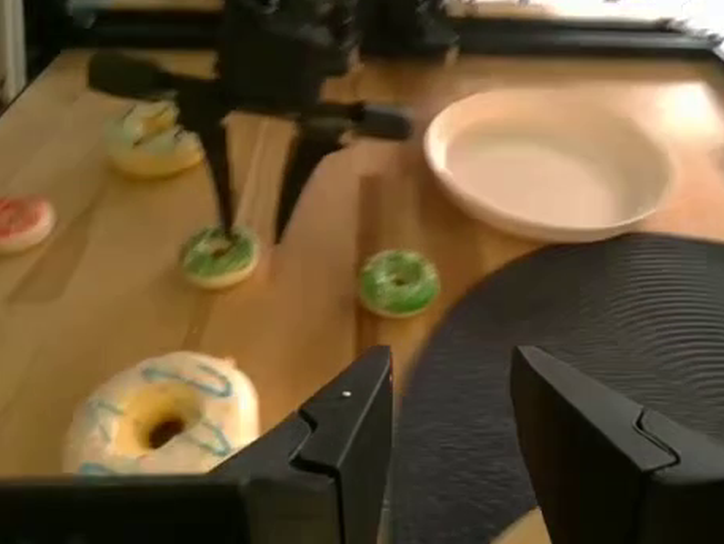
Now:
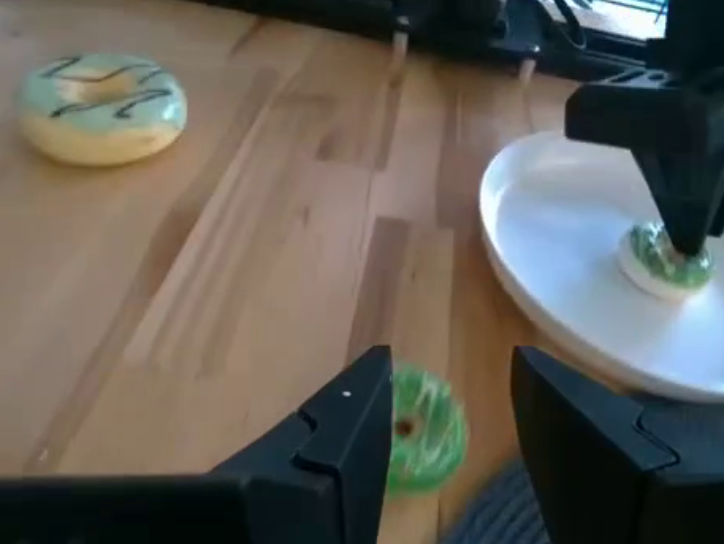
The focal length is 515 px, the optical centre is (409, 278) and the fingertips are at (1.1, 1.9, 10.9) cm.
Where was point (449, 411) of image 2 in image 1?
[424, 267]
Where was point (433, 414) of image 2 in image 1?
[413, 270]
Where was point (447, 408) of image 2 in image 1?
[422, 265]
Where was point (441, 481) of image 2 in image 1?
[424, 303]
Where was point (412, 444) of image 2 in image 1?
[403, 286]
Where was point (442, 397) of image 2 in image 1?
[418, 259]
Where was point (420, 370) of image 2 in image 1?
[401, 250]
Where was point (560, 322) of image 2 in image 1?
[500, 212]
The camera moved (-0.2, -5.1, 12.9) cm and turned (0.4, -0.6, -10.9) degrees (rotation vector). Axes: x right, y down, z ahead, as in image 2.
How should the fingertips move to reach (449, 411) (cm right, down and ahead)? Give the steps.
In image 1: (424, 267)
Lens distortion: small
Corrected for the turn = (424, 267) rotated by (-0.4, 0.6, 10.9) degrees = (431, 274)
Shift in y = 274 - 411 = -137 px
Pixels from centre = 274 - 278 = -4 px
Depth = (focal length * move down - pixels from centre * move ahead) / shift = (515 * (-5.1) - (-4) * 12.9) / (-137) = (-2626.5 - (-51.6)) / (-137) = -2574.9 / (-137) = 18.8 cm
Right of the camera = (x - centre x) * depth / focal length = (449 - 409) * 18.8 / 515 = 1.5 cm
Down from the camera = (y - centre y) * depth / focal length = (411 - 278) * 18.8 / 515 = 4.9 cm
From the fingertips = (right, down, depth) - fingertips = (1.5, 4.9, 18.8) - (1.1, 1.9, 10.9) = (0.4, 3.0, 7.9) cm
Between the fingers? no
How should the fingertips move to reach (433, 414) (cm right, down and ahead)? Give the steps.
In image 1: (413, 270)
Lens distortion: small
Corrected for the turn = (413, 270) rotated by (-0.4, 0.6, 10.9) degrees = (419, 275)
Shift in y = 275 - 414 = -139 px
Pixels from centre = 275 - 278 = -3 px
Depth = (focal length * move down - pixels from centre * move ahead) / shift = (515 * (-5.1) - (-3) * 12.9) / (-139) = (-2626.5 - (-38.7)) / (-139) = -2587.8 / (-139) = 18.6 cm
Right of the camera = (x - centre x) * depth / focal length = (433 - 409) * 18.6 / 515 = 0.9 cm
Down from the camera = (y - centre y) * depth / focal length = (414 - 278) * 18.6 / 515 = 4.9 cm
From the fingertips = (right, down, depth) - fingertips = (0.9, 4.9, 18.6) - (1.1, 1.9, 10.9) = (-0.2, 3.0, 7.7) cm
Between the fingers? no
